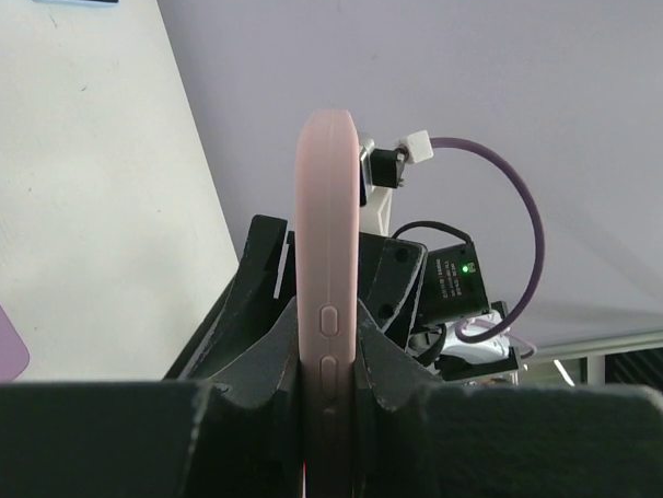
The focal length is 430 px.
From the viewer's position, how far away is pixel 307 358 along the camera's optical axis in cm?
8.6

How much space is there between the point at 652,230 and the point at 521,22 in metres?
0.471

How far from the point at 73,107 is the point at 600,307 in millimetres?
985

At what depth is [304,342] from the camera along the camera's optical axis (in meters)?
0.085

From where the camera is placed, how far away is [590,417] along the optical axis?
32 mm

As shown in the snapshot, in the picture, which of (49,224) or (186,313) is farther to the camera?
(186,313)

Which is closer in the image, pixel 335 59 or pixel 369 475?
pixel 369 475

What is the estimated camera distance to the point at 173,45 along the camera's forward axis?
0.764 meters

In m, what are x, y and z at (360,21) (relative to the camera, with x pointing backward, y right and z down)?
(-0.733, 0.049, -0.388)

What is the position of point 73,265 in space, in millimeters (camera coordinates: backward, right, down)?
(-415, -251, 16)

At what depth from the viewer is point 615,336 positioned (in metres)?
0.914

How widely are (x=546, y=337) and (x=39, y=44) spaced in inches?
39.22

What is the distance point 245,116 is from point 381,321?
674mm

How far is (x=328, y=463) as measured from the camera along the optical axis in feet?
0.299

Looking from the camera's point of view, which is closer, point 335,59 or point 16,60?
point 16,60

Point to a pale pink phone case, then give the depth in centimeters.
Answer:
[327, 238], 7.4 centimeters

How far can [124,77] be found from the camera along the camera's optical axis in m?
0.565

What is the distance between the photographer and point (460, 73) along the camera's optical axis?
745 mm
